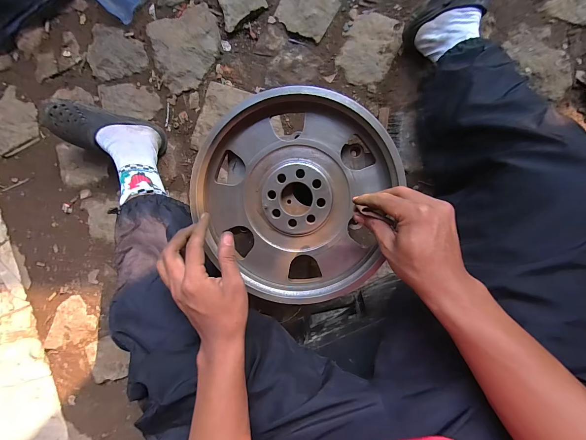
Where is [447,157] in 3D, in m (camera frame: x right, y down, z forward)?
(0.272, -0.110, 0.496)

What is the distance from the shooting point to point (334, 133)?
416 mm

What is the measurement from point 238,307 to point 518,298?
32.2cm

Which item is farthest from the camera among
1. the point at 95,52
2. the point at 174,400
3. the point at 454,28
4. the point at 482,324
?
the point at 95,52

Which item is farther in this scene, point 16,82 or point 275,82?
point 16,82

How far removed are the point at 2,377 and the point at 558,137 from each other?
140.7cm

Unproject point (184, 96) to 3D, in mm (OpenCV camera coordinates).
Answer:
(-284, -321, 731)

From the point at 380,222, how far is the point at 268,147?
8.09 inches

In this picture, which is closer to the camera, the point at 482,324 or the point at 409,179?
the point at 482,324

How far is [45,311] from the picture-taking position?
0.813 meters

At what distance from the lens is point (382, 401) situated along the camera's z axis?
34.3 centimetres

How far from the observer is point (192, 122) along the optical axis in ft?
2.410

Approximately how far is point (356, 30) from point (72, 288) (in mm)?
1011

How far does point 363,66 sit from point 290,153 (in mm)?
395

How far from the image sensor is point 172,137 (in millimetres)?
738

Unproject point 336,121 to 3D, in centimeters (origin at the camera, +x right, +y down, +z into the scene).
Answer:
(6.4, -14.5, 41.3)

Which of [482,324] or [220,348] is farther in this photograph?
[220,348]

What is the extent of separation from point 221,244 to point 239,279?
4.7cm

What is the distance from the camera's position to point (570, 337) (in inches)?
12.04

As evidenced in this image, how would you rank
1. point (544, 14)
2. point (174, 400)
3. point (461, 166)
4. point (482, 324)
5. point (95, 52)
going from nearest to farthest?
point (482, 324) → point (174, 400) → point (461, 166) → point (544, 14) → point (95, 52)

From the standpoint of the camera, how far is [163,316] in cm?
39.5

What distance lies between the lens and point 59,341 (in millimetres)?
773

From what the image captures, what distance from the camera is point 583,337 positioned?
0.304m
